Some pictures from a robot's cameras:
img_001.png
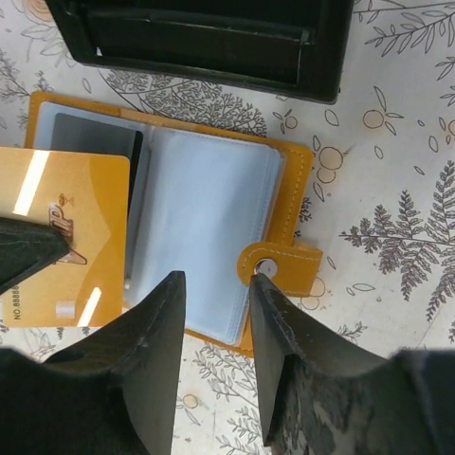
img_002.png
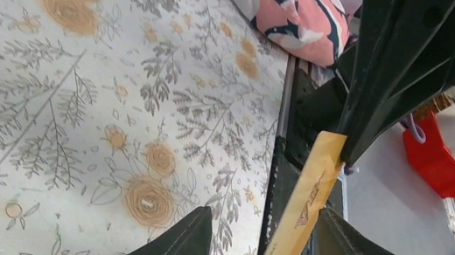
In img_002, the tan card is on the right.
